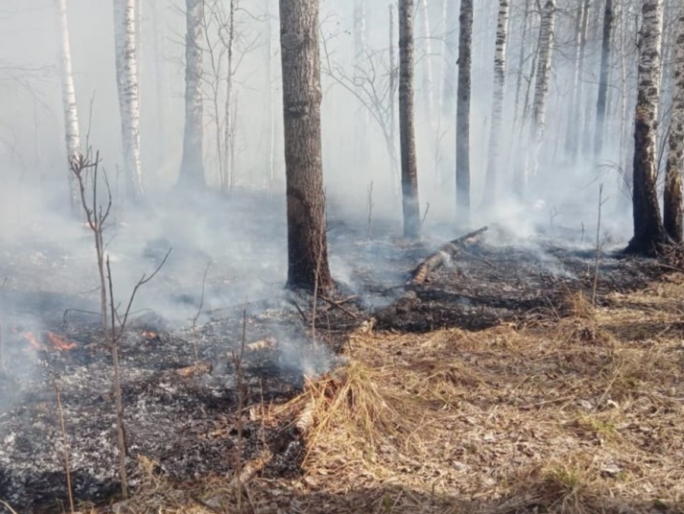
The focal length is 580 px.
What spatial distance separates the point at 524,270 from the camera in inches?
362

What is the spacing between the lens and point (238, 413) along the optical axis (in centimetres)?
316

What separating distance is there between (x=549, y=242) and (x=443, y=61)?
22.6m

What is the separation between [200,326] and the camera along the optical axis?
6175mm

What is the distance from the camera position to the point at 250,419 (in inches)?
163

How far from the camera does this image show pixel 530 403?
465 cm

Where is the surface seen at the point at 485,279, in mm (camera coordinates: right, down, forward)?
(2047, 326, 8585)

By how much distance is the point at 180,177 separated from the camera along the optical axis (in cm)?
1530

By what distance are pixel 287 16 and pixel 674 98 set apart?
21.2 feet

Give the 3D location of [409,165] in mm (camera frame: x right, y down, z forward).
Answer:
(1285, -1762, 11357)

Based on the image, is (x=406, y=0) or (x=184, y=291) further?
(x=406, y=0)

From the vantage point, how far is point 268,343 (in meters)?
5.52

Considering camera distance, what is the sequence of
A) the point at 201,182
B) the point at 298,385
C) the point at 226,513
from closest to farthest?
1. the point at 226,513
2. the point at 298,385
3. the point at 201,182

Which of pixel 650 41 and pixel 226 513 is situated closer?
pixel 226 513

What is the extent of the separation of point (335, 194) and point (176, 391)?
14788 millimetres

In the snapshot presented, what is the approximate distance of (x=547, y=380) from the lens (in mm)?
5043

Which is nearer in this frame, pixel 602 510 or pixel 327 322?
pixel 602 510

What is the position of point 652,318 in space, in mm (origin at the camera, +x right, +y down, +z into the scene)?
(3408, 681, 6700)

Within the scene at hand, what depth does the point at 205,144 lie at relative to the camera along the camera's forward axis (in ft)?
86.4

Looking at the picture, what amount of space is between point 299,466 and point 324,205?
356cm

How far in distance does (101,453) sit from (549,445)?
9.72ft

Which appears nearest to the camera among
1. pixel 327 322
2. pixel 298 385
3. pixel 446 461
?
pixel 446 461

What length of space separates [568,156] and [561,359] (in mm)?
19573
